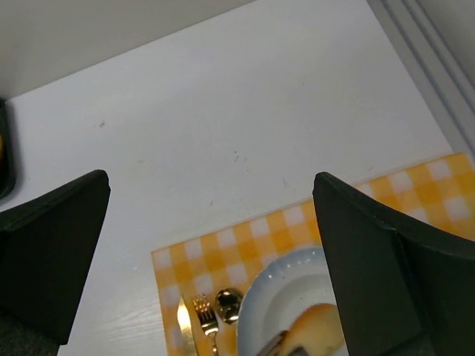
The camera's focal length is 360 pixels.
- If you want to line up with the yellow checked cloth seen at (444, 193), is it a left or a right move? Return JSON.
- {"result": "right"}
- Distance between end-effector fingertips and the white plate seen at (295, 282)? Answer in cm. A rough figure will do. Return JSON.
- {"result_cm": 36}
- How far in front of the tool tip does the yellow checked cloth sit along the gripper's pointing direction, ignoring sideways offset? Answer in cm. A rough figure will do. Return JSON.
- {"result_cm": 16}
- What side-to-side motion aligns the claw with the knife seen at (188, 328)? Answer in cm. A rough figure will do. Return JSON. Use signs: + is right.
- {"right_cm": -4}
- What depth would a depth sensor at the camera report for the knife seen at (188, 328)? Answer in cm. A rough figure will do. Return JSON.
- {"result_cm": 49}
